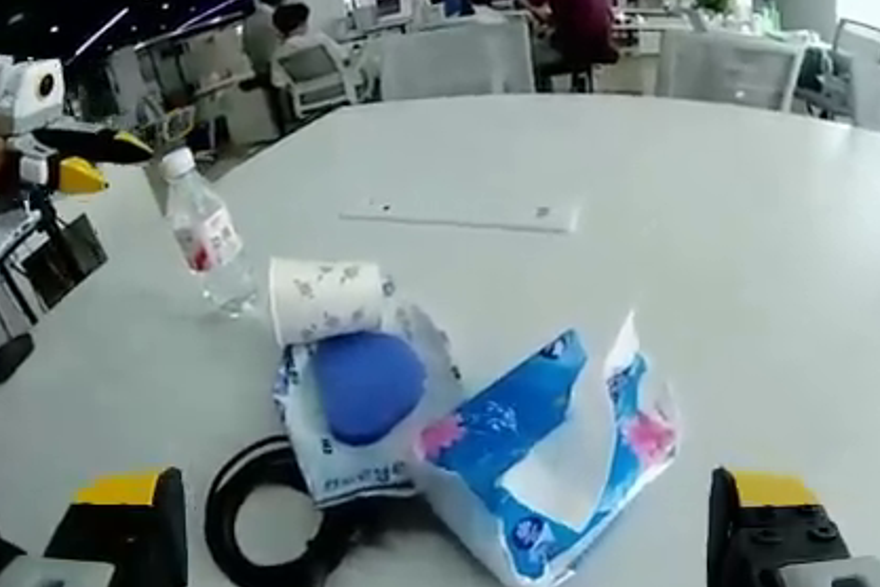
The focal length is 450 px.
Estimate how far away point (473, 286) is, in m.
0.417
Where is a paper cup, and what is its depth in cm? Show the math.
Position in the image: (317, 298)
Edges: (271, 301), (383, 301)
Apparent size = 383 - 271 = 112 px
Physical size ≈ 8.6 cm
Depth = focal length * physical size / apparent size = 450 * 8.6 / 112 = 34.6 cm
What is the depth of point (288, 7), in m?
2.405
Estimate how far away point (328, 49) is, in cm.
253.1
